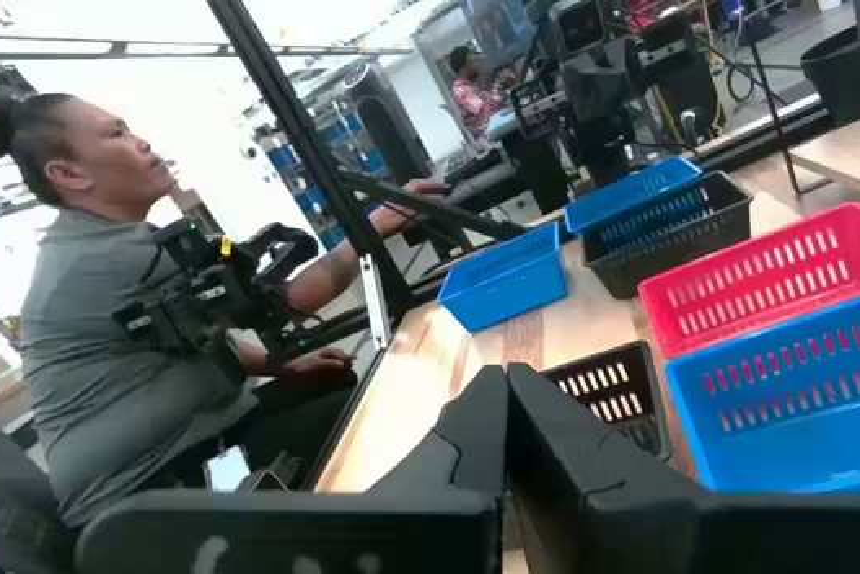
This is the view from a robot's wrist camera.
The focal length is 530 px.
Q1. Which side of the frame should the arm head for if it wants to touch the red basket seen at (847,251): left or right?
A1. right

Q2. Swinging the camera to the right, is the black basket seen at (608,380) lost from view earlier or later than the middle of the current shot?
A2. later

